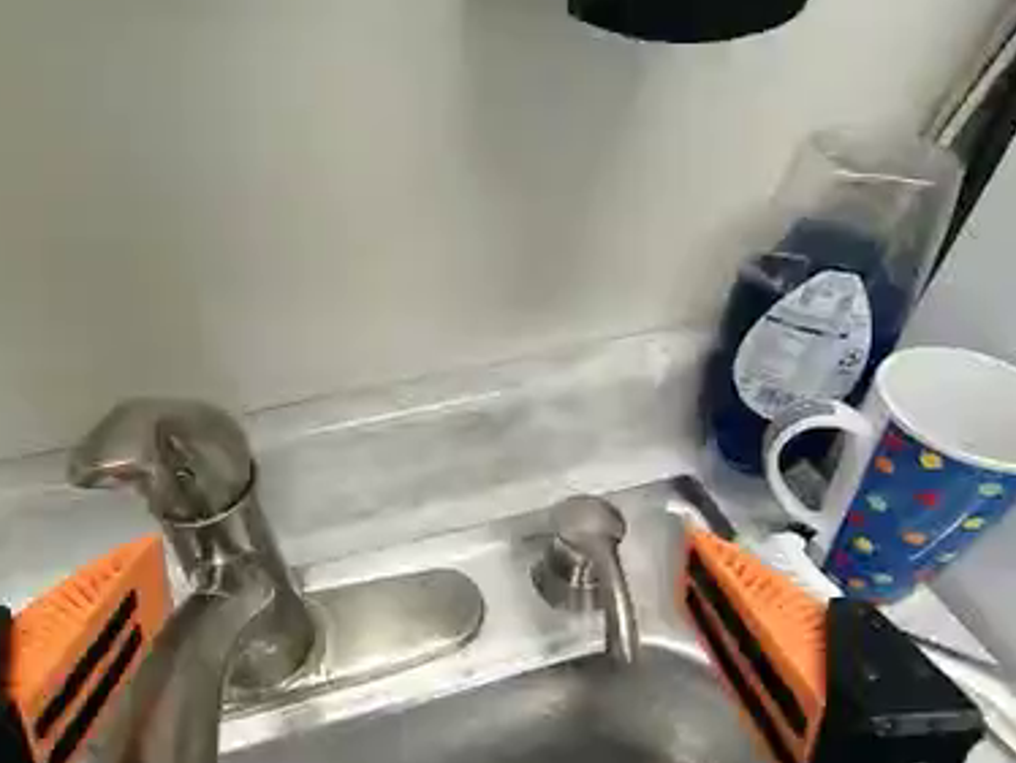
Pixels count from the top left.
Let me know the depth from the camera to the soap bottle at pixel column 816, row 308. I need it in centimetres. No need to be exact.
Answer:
35 centimetres or so.
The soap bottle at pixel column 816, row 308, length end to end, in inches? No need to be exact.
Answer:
Looks like 8 inches.
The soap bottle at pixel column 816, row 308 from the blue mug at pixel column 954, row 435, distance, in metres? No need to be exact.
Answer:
Roughly 0.09 metres in a straight line.
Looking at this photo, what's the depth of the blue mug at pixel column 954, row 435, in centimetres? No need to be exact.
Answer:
Roughly 32 centimetres from the viewpoint.
